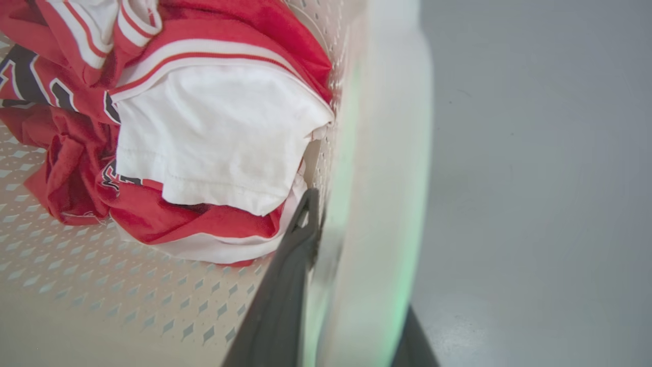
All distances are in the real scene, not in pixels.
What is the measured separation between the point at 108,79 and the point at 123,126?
3.1 centimetres

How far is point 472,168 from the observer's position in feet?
0.710

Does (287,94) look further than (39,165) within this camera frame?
No

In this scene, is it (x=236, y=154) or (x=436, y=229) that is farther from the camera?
(x=436, y=229)

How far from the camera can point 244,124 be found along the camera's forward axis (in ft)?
0.556

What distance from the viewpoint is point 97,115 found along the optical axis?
19.5 centimetres

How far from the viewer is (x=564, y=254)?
8.82 inches

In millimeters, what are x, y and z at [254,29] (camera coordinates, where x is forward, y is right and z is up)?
(163, -45, 98)

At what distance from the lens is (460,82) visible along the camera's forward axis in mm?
198

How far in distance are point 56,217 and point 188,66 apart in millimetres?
182

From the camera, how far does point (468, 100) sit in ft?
0.661

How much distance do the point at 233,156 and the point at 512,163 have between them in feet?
0.742

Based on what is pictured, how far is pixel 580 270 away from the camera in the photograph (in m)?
0.226

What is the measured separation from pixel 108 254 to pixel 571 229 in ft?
1.292

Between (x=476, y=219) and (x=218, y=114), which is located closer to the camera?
(x=218, y=114)

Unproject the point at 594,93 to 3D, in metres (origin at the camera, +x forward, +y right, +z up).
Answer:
(0.188, 0.214, 0.068)

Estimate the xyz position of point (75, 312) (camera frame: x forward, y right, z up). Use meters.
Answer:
(0.153, -0.159, -0.086)

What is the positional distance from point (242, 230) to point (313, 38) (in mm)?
142

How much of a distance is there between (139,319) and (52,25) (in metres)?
0.203

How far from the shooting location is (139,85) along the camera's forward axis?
0.556 feet

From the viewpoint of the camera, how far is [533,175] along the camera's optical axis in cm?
21.1
